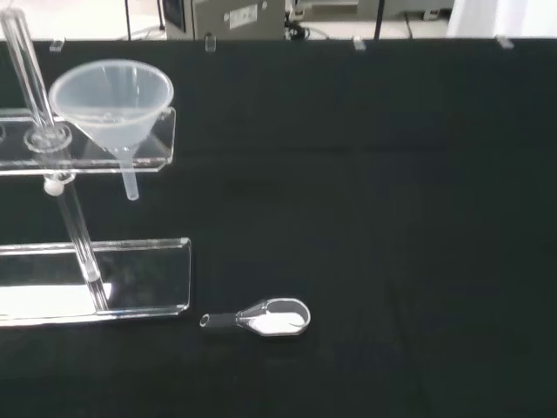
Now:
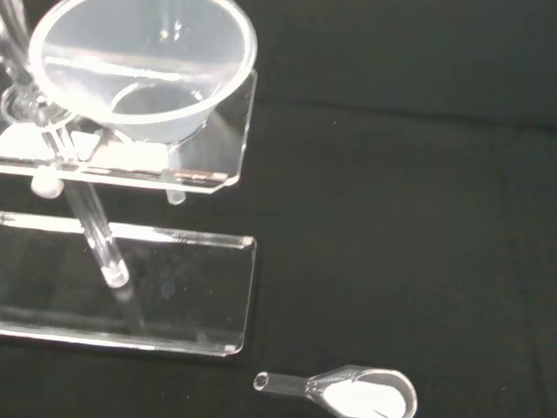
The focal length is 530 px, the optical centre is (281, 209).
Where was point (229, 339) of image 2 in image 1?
[178, 303]
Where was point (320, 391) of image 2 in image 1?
[245, 319]
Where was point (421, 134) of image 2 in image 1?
[300, 161]
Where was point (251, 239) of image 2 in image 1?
[186, 239]
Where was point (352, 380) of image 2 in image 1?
[266, 310]
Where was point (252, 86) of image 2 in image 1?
[172, 116]
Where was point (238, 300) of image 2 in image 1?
[182, 278]
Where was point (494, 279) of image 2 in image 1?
[357, 242]
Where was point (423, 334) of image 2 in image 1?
[313, 281]
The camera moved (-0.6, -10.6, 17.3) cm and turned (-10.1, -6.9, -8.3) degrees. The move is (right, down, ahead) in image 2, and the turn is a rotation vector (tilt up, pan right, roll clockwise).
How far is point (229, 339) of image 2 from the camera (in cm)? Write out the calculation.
In image 1: (178, 303)
Lens distortion: small
With the camera's turn undone = (178, 303) rotated by (10.1, 6.9, 8.3) degrees = (238, 197)
Disparity in y = 197 − 339 = -142 px
Pixels from centre = 197 − 209 = -12 px
Depth = (focal length × move down − pixels from centre × move ahead) ÷ disparity = (530 × (-10.6) − (-12) × 17.3) ÷ (-142) = (-5618 − (-207.6)) ÷ (-142) = -5410.4 ÷ (-142) = 38.1 cm
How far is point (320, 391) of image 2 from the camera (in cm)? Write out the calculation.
In image 1: (245, 319)
Lens distortion: small
With the camera's turn undone = (245, 319) rotated by (10.1, 6.9, 8.3) degrees = (300, 223)
Disparity in y = 223 − 391 = -168 px
Pixels from centre = 223 − 209 = 14 px
Depth = (focal length × move down − pixels from centre × move ahead) ÷ disparity = (530 × (-10.6) − 14 × 17.3) ÷ (-168) = (-5618 − 242.2) ÷ (-168) = -5860.2 ÷ (-168) = 34.9 cm
